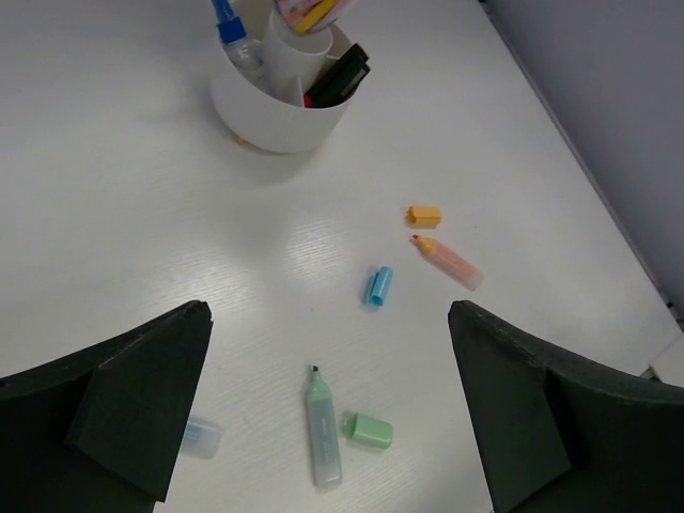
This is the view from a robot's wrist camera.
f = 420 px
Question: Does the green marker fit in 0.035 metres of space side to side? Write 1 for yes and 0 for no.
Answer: 1

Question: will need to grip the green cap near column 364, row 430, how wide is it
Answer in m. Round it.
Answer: 0.02 metres

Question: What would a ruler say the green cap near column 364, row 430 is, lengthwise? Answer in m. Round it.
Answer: 0.05 metres

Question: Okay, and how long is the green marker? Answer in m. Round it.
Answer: 0.10 metres

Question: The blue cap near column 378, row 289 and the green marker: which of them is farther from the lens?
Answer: the blue cap

